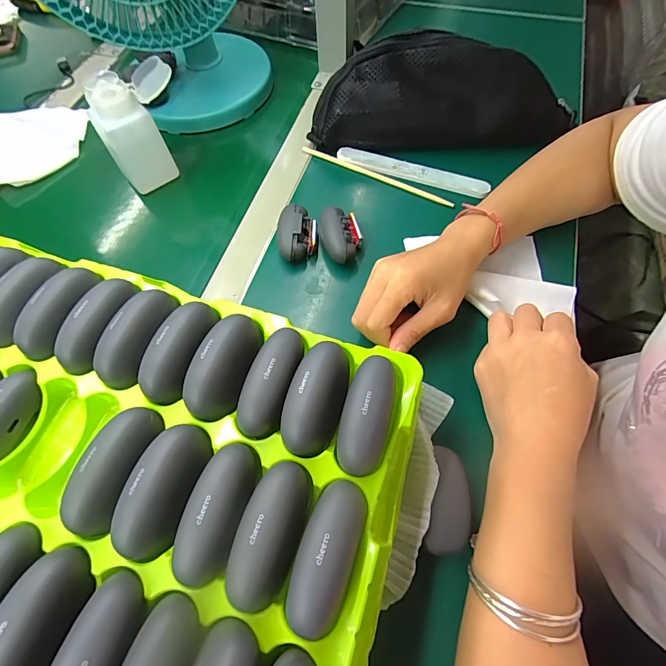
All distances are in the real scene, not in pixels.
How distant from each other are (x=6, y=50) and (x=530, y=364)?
0.839 meters

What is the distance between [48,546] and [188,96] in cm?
50.8

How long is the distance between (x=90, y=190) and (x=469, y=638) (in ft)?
1.937

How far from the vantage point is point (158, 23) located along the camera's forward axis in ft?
1.298

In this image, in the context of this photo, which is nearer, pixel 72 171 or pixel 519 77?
pixel 519 77

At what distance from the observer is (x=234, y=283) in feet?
1.196

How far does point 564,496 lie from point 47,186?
607mm

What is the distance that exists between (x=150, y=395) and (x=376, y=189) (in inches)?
12.90

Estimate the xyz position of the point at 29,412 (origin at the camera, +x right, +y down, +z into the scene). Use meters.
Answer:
(-0.194, 0.050, 0.237)

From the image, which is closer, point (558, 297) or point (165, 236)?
point (558, 297)

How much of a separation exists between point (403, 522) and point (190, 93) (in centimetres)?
54.9

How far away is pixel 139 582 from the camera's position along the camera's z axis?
7.32 inches

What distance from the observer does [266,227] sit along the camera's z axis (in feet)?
1.319

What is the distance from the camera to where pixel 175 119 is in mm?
462

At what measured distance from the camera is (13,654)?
163 mm

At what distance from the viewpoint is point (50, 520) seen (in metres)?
0.200

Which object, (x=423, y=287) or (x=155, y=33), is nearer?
(x=423, y=287)

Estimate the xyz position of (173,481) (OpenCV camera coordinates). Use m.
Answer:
(-0.084, 0.078, 0.195)

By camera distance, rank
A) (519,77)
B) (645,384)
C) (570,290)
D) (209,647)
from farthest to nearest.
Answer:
(519,77), (570,290), (645,384), (209,647)

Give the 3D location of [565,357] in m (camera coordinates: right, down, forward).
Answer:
(0.159, 0.017, 0.254)

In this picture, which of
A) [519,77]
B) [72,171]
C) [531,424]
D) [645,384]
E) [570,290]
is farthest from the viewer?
[72,171]

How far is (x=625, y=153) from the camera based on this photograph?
0.313m

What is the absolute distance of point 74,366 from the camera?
9.22 inches
